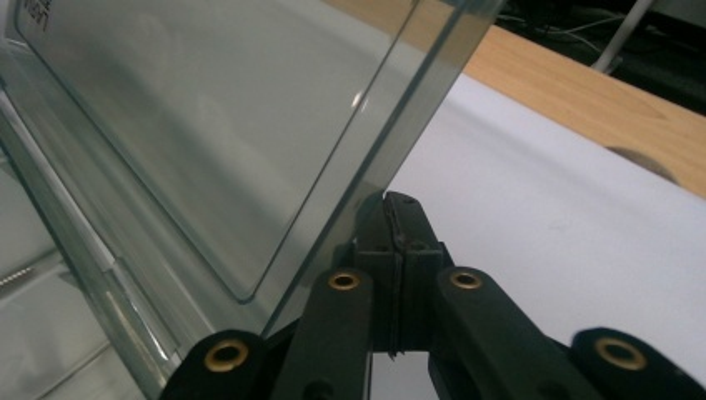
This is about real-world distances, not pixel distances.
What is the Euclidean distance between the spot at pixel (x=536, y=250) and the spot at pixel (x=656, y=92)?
about 152.9 centimeters
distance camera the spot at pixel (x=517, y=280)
about 13.5 centimeters
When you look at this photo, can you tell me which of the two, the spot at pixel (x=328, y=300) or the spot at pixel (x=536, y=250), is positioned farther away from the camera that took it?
the spot at pixel (x=536, y=250)
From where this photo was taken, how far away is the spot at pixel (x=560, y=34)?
about 139.5 centimeters
